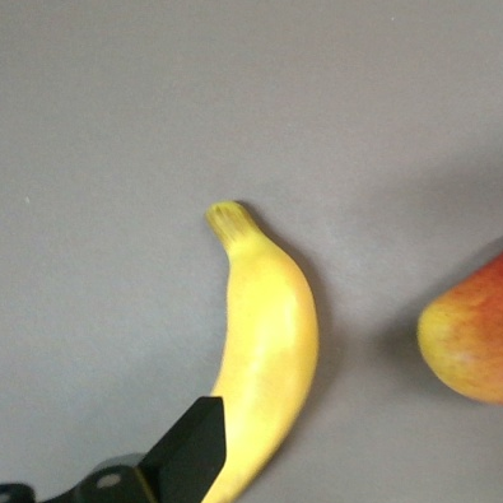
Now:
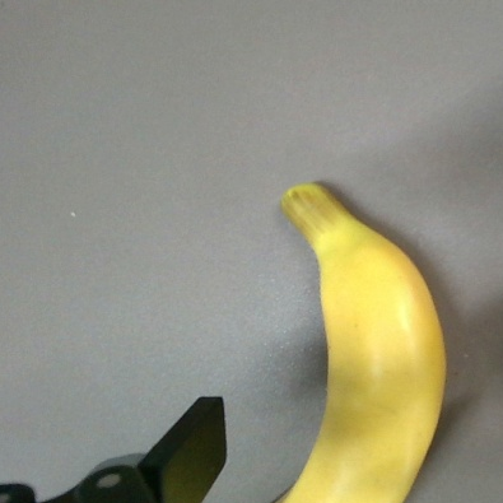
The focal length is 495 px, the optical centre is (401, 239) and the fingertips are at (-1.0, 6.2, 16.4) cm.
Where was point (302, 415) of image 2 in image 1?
[202, 384]
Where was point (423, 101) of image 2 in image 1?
[328, 149]
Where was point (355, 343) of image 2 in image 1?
[248, 328]
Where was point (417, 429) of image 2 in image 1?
[289, 400]
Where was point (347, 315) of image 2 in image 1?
[244, 306]
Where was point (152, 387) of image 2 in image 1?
[78, 354]
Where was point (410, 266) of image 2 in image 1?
[299, 275]
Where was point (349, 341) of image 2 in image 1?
[243, 327]
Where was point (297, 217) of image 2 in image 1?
[217, 227]
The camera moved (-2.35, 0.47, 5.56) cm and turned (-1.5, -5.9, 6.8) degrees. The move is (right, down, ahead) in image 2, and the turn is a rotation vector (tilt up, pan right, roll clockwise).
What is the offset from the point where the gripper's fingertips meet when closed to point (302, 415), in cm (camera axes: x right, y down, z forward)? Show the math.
In image 1: (202, 384)
Lens distortion: small
Corrected for the turn = (202, 384) rotated by (1.5, 5.9, -6.8) degrees = (277, 384)
Shift in y = 384 - 415 = -31 px
Pixels from centre = 384 - 239 = 145 px
Depth = (focal length * move down - pixels from centre * move ahead) / shift = (495 * 0.47 - 145 * 5.56) / (-31) = (232.65 - 806.2) / (-31) = -573.55 / (-31) = 18.5 cm
Right of the camera = (x - centre x) * depth / focal length = (302 - 401) * 18.5 / 495 = -3.7 cm
Down from the camera = (y - centre y) * depth / focal length = (415 - 239) * 18.5 / 495 = 6.6 cm
From the fingertips = (right, down, depth) - fingertips = (-3.7, 6.6, 18.5) - (-1.0, 6.2, 16.4) = (-2.7, 0.4, 2.1) cm
Between the fingers? no
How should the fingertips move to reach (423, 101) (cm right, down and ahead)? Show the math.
In image 1: (328, 149)
Lens distortion: small
Corrected for the turn = (328, 149) rotated by (1.5, 5.9, -6.8) degrees = (368, 143)
Shift in x = 368 - 423 = -55 px
Pixels from centre = 368 - 401 = -33 px
Depth = (focal length * move right - pixels from centre * move ahead) / shift = (495 * (-2.35) - (-33) * 5.56) / (-55) = (-1163.25 - (-183.48)) / (-55) = -979.77 / (-55) = 17.8 cm
Right of the camera = (x - centre x) * depth / focal length = (423 - 401) * 17.8 / 495 = 0.8 cm
Down from the camera = (y - centre y) * depth / focal length = (101 - 239) * 17.8 / 495 = -5.0 cm
From the fingertips = (right, down, depth) - fingertips = (0.8, -5.0, 17.8) - (-1.0, 6.2, 16.4) = (1.8, -11.2, 1.4) cm
Between the fingers? no
